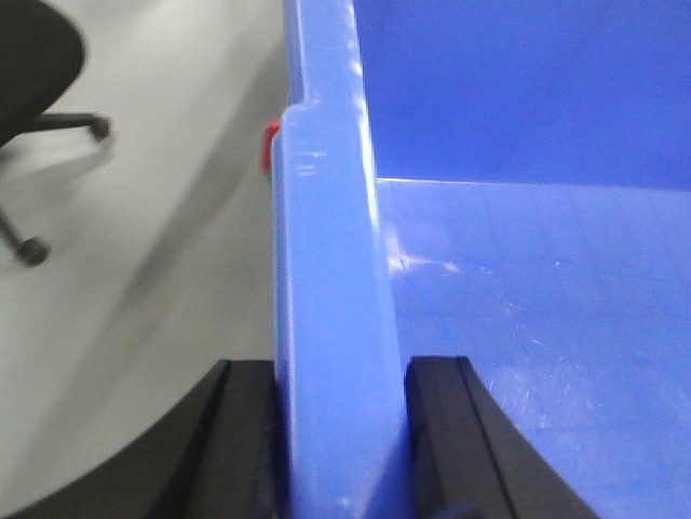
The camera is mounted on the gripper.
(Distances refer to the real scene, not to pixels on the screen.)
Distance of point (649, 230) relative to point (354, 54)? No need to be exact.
27cm
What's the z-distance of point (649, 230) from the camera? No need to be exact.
34cm
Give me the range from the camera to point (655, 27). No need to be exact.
26cm
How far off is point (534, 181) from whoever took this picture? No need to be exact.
34cm
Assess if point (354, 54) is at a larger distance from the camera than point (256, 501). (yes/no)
yes
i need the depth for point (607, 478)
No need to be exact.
27cm
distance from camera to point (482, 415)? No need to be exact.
9cm
